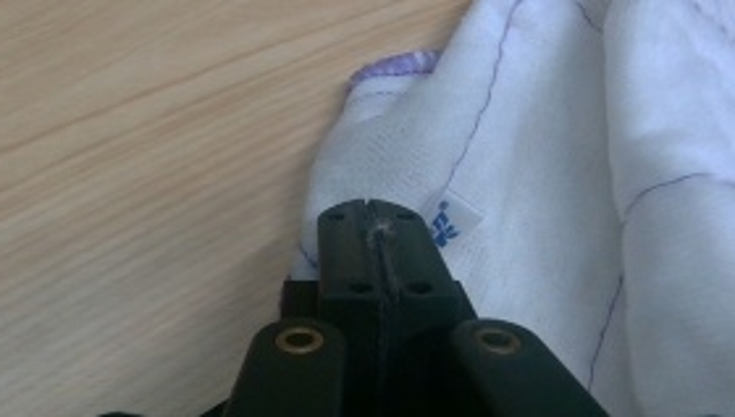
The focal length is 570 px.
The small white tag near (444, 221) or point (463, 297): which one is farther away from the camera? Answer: small white tag near (444, 221)
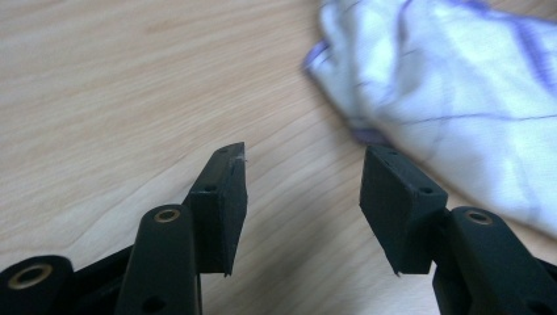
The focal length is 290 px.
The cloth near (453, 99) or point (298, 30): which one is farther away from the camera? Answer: point (298, 30)
